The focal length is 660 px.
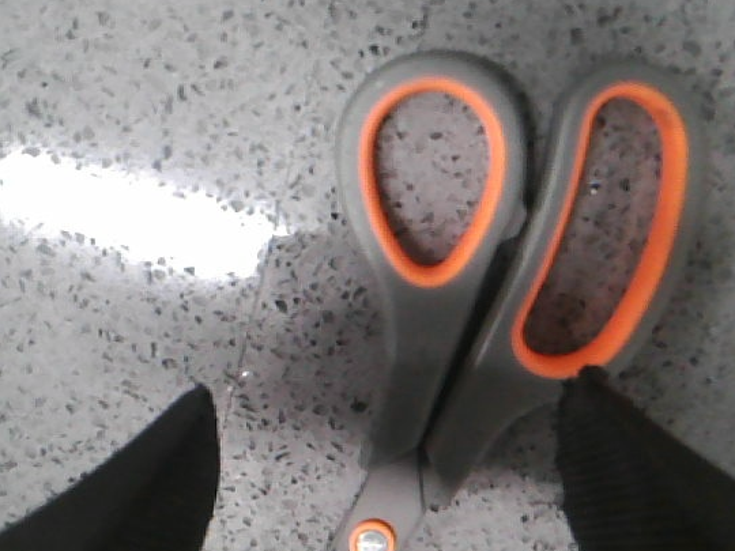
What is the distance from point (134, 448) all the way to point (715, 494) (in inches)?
2.92

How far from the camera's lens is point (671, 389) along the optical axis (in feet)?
0.511

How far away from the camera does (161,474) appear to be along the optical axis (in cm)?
8.8

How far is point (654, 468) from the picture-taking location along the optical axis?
0.272 feet

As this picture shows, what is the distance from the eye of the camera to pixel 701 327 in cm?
15.3

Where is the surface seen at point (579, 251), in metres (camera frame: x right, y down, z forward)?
(0.048, -0.006, 0.151)

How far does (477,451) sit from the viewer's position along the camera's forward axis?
157 mm

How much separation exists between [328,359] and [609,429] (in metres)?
0.077

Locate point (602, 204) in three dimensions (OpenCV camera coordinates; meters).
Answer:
(0.053, -0.016, 0.149)

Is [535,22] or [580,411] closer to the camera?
[580,411]

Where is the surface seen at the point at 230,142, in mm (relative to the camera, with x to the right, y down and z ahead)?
(-30, -30, 149)

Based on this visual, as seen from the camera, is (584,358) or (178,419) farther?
(584,358)

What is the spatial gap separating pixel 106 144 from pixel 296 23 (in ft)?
0.163

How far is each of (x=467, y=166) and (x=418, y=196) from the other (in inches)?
0.51

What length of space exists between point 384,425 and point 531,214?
0.059 metres

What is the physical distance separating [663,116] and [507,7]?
4.1 centimetres

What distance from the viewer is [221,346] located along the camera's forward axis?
0.158 meters

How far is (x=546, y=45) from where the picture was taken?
14.2 cm

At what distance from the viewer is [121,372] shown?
160mm

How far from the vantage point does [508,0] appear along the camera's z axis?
0.463 ft

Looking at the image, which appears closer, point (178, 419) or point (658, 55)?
point (178, 419)
